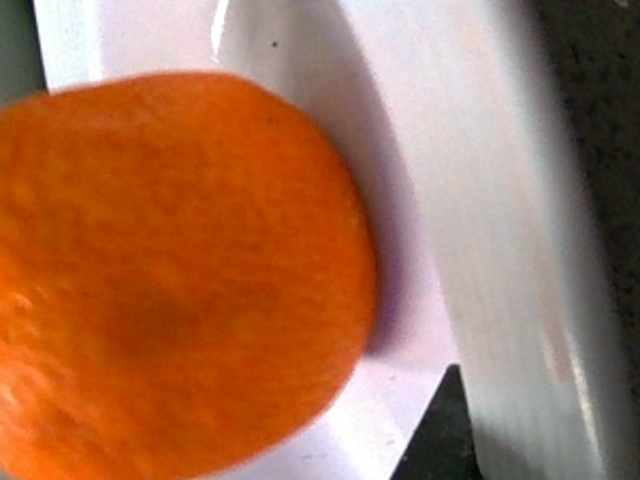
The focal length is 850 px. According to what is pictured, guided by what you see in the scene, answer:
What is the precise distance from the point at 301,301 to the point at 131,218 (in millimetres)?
29

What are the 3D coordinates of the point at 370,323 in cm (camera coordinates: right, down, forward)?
(0.9, 1.5, 15.2)

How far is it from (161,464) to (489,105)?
8.8cm

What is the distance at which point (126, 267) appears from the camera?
0.120m

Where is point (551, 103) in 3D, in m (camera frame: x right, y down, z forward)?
(0.016, -0.010, 0.058)

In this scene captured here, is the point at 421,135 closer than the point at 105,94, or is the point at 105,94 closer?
the point at 421,135

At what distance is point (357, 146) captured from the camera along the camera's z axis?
0.146m

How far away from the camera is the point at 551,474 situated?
0.219ft

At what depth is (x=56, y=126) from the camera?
0.128 meters

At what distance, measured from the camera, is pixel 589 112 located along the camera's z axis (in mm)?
102

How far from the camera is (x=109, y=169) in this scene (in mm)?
124

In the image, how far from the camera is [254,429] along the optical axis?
0.445 ft

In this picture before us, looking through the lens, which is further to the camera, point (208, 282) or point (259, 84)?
point (259, 84)

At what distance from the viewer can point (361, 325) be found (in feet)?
0.485

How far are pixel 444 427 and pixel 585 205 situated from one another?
37 mm

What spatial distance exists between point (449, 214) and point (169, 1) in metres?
0.117

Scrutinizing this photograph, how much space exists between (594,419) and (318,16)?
0.098 m

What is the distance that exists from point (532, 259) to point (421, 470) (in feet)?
0.097

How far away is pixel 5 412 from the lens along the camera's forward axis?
0.402ft

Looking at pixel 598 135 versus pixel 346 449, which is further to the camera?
pixel 346 449

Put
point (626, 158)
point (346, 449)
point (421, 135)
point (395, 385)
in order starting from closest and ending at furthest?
point (421, 135)
point (626, 158)
point (395, 385)
point (346, 449)

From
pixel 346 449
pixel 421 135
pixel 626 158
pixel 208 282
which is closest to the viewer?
pixel 421 135

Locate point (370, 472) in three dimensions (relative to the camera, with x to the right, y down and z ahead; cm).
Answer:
(1.1, 4.8, 17.7)
